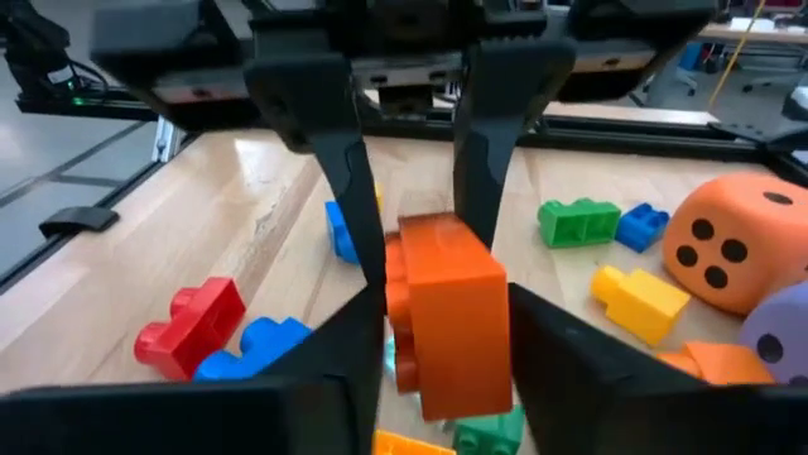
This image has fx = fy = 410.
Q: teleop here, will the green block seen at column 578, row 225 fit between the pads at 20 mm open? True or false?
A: false
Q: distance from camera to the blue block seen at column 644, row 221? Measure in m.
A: roughly 0.364 m
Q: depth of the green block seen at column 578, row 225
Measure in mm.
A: roughly 359 mm
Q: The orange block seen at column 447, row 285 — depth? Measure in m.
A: roughly 0.081 m
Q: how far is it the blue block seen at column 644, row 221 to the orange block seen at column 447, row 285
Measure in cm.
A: roughly 35.1 cm
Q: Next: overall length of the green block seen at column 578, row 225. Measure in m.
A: roughly 0.067 m
